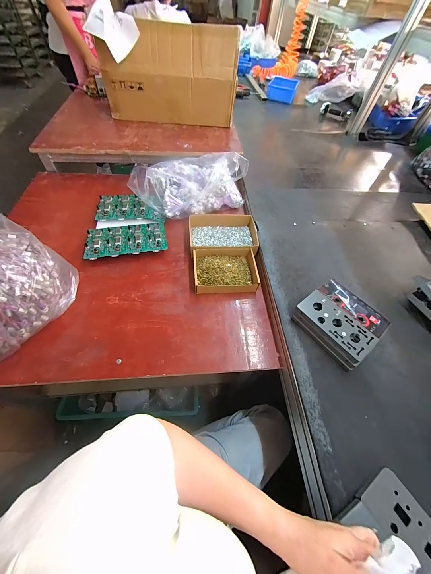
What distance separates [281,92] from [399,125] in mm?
722

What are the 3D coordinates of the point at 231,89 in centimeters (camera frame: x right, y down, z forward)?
(6.4, -81.2, 90.7)

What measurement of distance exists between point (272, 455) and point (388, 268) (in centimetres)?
61.3

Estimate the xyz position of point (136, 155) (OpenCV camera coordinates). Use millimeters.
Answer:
(-301, -505, 847)

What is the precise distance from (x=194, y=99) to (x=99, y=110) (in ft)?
1.937

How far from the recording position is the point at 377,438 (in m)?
0.395

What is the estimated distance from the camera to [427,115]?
3.598 feet

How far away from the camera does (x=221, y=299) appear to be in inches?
23.63

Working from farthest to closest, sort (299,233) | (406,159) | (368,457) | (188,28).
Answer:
1. (406,159)
2. (188,28)
3. (299,233)
4. (368,457)

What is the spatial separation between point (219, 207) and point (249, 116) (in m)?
0.958

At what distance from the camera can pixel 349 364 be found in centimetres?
44.7

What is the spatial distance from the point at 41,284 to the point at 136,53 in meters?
0.942

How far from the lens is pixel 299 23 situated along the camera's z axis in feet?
5.219

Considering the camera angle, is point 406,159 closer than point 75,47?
Yes

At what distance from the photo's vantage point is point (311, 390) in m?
0.436

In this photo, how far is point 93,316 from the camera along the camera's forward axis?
549 millimetres

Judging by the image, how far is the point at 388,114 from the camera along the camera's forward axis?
121.2cm

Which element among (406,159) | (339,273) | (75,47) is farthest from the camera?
(75,47)

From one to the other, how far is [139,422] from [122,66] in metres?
1.185

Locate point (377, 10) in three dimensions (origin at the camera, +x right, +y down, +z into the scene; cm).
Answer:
(70.8, -120.9, 96.4)

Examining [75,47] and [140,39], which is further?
[75,47]

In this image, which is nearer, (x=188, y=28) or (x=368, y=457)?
(x=368, y=457)

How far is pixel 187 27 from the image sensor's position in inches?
31.68
